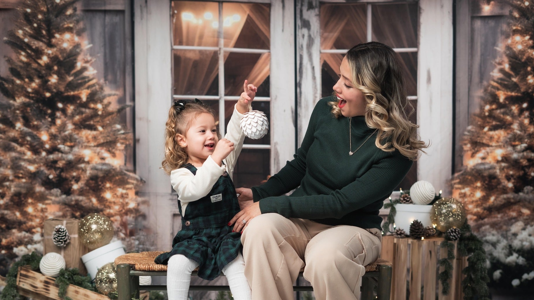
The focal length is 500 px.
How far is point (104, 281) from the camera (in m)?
2.57
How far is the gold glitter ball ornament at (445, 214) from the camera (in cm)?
265.6
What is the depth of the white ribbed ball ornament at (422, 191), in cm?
275.0
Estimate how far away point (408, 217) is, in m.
2.80
